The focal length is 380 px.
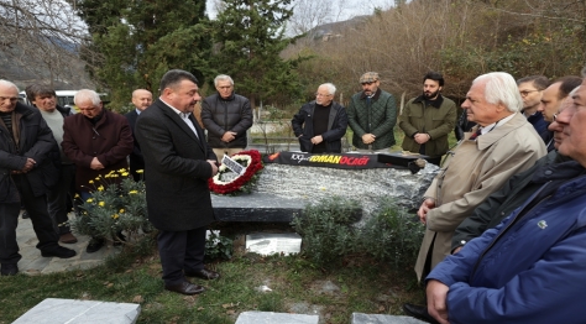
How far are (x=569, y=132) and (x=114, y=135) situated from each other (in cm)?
461

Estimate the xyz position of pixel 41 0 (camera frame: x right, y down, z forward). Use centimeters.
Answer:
(-422, -270, 676)

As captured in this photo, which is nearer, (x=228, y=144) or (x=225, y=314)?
(x=225, y=314)

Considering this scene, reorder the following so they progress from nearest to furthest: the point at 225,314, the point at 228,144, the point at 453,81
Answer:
1. the point at 225,314
2. the point at 228,144
3. the point at 453,81

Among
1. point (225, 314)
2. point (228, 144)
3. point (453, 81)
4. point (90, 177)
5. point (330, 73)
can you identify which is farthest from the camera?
point (330, 73)

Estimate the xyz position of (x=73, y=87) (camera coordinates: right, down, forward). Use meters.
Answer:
(-4.15, -1.40, 7.49)

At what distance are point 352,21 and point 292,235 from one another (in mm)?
23722

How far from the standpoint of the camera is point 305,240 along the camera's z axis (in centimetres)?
378

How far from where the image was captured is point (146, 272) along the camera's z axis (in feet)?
12.6

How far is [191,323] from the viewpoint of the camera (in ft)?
9.63

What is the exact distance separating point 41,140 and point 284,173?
277 centimetres

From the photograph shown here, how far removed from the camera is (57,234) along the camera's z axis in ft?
15.4

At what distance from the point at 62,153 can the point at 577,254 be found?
215 inches

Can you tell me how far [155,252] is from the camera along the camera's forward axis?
4.25 metres

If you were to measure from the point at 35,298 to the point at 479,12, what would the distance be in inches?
550

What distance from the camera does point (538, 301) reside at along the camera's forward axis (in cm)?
107

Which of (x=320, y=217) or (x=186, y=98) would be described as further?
(x=320, y=217)

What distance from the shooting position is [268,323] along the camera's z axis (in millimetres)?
2362

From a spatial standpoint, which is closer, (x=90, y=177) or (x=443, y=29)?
(x=90, y=177)

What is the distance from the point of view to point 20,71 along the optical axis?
23.8ft

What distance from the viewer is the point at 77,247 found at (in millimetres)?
4753

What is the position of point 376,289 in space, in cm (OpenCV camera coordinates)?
(76, 117, 340)

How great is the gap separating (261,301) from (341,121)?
339 centimetres
